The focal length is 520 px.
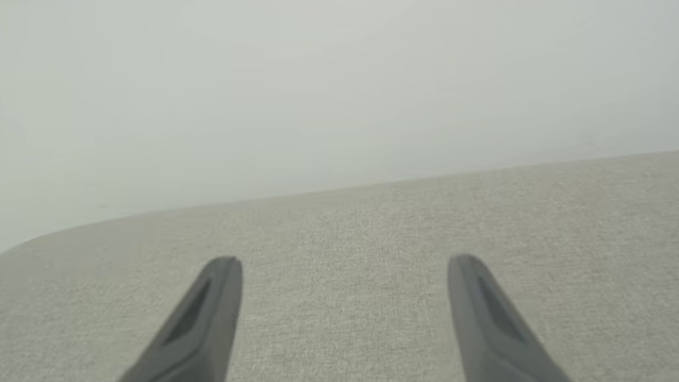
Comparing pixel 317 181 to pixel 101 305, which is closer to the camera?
pixel 101 305

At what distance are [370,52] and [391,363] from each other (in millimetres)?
427

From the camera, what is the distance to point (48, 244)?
0.49 metres

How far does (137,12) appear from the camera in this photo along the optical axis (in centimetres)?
60.7

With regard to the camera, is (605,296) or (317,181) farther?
(317,181)

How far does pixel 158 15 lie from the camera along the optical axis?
608mm

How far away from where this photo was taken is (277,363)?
0.894 ft

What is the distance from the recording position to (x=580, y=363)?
235 millimetres

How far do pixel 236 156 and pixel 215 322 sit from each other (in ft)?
1.97

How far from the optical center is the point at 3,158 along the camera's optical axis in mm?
704

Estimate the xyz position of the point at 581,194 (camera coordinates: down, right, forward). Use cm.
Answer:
(0.2, 18.2, 38.3)

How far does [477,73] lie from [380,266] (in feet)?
1.16

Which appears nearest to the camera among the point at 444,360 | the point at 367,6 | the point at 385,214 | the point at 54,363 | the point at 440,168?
the point at 444,360

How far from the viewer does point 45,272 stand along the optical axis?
0.43 meters

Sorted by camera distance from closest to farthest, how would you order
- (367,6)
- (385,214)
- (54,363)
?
(54,363) → (385,214) → (367,6)

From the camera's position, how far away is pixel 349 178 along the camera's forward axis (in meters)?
0.68

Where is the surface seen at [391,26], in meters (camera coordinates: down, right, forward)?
(-0.183, 0.059, 0.592)

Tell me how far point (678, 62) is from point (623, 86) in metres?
0.07

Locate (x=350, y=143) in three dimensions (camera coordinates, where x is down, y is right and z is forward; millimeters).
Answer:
(-59, 15, 656)

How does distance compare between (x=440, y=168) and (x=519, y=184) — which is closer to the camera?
(x=519, y=184)

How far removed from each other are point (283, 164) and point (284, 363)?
425 millimetres

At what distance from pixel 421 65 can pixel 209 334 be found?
0.56 meters

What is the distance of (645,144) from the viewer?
0.63 m
